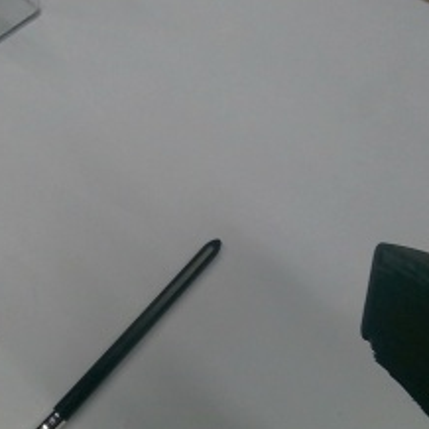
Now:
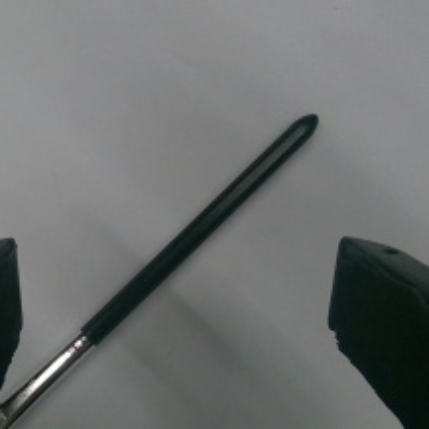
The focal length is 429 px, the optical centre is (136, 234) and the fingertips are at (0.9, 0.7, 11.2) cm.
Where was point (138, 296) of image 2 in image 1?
[99, 377]
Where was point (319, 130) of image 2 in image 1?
[223, 248]
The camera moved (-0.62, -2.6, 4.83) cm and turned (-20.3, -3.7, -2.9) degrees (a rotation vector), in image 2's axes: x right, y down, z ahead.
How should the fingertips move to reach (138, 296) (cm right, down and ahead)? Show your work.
Same point in image 1: (99, 377)
Lens distortion: small
Corrected for the turn = (99, 377) rotated by (20.3, 3.7, 2.9) degrees = (125, 219)
Parallax in y = 219 - 296 = -77 px
Pixels from centre = 219 - 234 = -15 px
Depth = (focal length * move down - pixels from centre * move ahead) / parallax = (429 * (-2.6) - (-15) * 4.83) / (-77) = (-1115.4 - (-72.45)) / (-77) = -1042.95 / (-77) = 13.5 cm
Right of the camera = (x - centre x) * depth / focal length = (138 - 136) * 13.5 / 429 = 0.1 cm
Down from the camera = (y - centre y) * depth / focal length = (296 - 234) * 13.5 / 429 = 2.0 cm
From the fingertips = (right, down, depth) - fingertips = (0.1, 2.0, 13.5) - (0.9, 0.7, 11.2) = (-0.8, 1.3, 2.3) cm
Between the fingers? no
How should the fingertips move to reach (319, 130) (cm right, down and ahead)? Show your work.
Same point in image 1: (223, 248)
Lens distortion: small
Corrected for the turn = (223, 248) rotated by (20.3, 3.7, 2.9) degrees = (261, 96)
Parallax in x = 261 - 319 = -58 px
Pixels from centre = 261 - 136 = 125 px
Depth = (focal length * move right - pixels from centre * move ahead) / parallax = (429 * (-0.62) - 125 * 4.83) / (-58) = (-265.98 - 603.75) / (-58) = -869.73 / (-58) = 15.0 cm
Right of the camera = (x - centre x) * depth / focal length = (319 - 136) * 15.0 / 429 = 6.4 cm
Down from the camera = (y - centre y) * depth / focal length = (130 - 234) * 15.0 / 429 = -3.6 cm
From the fingertips = (right, down, depth) - fingertips = (6.4, -3.6, 15.0) - (0.9, 0.7, 11.2) = (5.5, -4.3, 3.8) cm
Between the fingers? no
